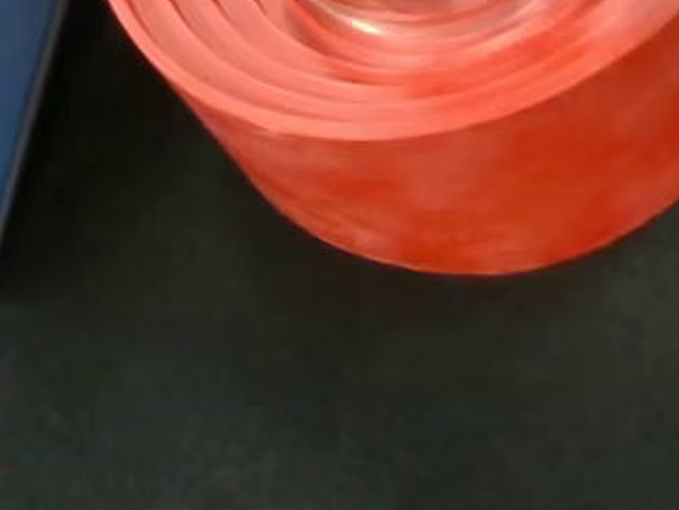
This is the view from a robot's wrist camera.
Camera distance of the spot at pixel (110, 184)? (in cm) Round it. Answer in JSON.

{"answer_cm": 22}

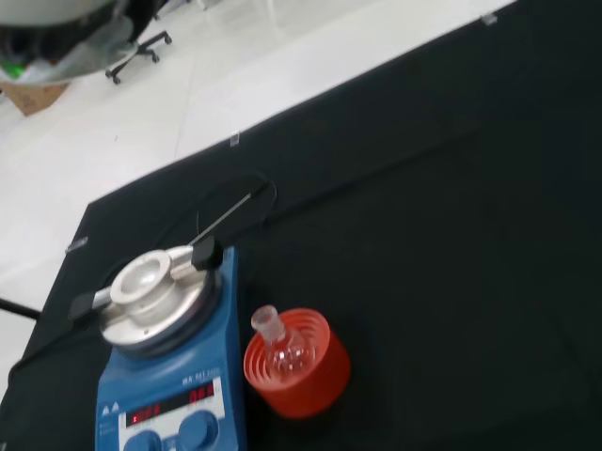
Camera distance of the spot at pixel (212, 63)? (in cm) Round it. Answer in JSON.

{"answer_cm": 396}

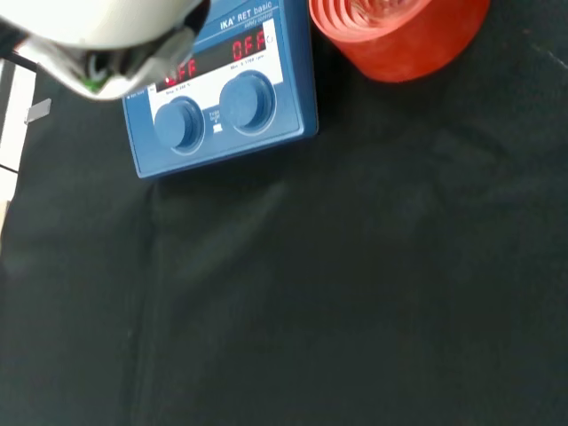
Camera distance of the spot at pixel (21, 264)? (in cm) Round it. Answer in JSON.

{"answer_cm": 54}

